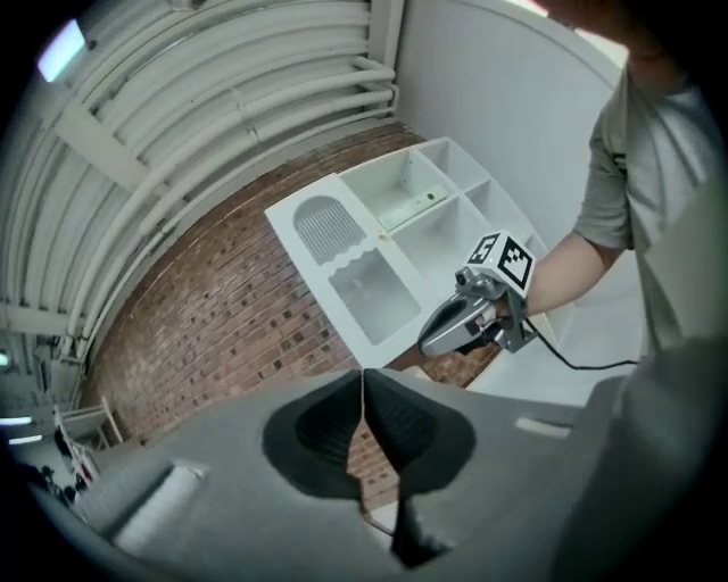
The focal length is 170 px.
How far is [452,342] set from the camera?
19.3 centimetres

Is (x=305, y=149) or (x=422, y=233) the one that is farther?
(x=305, y=149)

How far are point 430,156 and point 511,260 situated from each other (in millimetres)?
896

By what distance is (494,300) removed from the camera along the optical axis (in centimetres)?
17.8

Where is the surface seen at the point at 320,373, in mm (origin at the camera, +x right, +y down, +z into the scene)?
(-202, 395, 739)

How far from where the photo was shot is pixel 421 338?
21.9cm

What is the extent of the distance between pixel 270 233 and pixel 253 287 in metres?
0.305

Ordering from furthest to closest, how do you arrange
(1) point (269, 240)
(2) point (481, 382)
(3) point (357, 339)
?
(1) point (269, 240) > (2) point (481, 382) > (3) point (357, 339)

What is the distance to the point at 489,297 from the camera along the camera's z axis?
18.1 cm

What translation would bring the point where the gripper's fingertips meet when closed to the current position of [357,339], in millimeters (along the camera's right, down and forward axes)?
(-25, 88, 358)

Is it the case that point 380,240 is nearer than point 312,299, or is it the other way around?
point 380,240

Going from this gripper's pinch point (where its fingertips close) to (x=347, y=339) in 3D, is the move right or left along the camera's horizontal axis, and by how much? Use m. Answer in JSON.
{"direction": "left", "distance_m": 0.053}

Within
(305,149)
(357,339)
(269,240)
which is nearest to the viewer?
(357,339)

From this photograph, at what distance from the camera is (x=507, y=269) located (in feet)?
0.554

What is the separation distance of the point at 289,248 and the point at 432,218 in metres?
0.588

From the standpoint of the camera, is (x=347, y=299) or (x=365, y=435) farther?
(x=365, y=435)

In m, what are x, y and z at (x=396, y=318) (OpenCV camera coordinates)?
(0.095, 0.088, 0.490)

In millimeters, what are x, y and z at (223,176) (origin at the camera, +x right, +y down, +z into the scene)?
(-849, -682, 755)

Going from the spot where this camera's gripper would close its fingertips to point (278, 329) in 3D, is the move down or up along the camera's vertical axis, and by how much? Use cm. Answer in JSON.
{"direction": "down", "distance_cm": 14.1}

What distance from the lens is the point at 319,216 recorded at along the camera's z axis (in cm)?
53.8

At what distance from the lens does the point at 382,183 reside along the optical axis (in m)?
0.779

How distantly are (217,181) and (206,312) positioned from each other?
78.2 cm

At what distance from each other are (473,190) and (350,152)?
84.7 centimetres

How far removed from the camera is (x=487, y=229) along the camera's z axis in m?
0.587

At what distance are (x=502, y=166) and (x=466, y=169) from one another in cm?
25.0

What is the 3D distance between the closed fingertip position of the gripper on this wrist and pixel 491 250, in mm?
204

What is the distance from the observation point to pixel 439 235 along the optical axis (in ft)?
2.706
